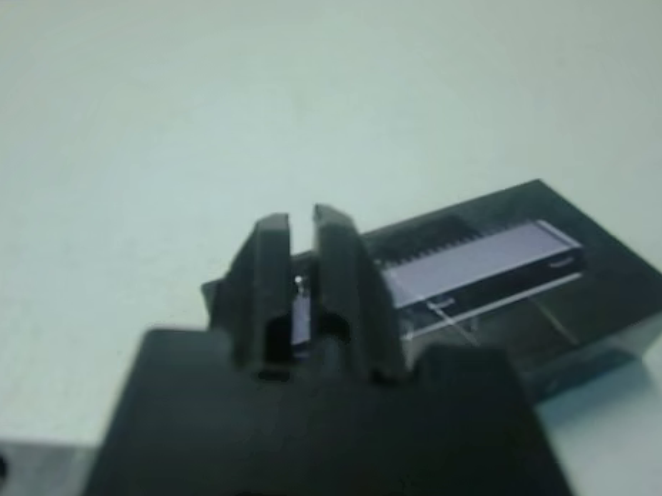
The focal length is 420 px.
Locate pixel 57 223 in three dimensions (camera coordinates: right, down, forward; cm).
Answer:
(-10.6, -1.0, 15.6)

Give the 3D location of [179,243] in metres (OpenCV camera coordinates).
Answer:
(-0.055, -0.002, 0.149)

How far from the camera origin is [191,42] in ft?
0.88

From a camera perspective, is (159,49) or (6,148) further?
(159,49)

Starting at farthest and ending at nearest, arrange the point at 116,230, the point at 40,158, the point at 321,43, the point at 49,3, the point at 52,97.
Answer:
the point at 49,3, the point at 321,43, the point at 52,97, the point at 40,158, the point at 116,230

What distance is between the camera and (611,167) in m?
0.18

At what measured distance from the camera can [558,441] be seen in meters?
0.10

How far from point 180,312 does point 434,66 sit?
0.20 metres

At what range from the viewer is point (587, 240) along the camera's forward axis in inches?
4.83

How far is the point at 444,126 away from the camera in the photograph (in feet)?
0.66

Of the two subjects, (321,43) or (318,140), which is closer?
(318,140)

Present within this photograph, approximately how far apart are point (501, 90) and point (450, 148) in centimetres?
6.1

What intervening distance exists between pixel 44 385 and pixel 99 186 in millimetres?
90

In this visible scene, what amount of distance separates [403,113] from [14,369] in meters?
0.19

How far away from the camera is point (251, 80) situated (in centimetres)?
23.3

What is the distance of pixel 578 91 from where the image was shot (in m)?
0.22

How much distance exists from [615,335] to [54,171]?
8.25 inches

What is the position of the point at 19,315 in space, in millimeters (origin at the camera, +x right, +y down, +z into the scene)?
(-99, 21, 126)

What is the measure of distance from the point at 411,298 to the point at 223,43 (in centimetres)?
23.1

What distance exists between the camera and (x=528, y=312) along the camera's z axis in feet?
0.35

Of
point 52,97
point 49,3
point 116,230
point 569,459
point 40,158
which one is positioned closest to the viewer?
point 569,459

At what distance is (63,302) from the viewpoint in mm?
130

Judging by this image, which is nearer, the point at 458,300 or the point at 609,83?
the point at 458,300
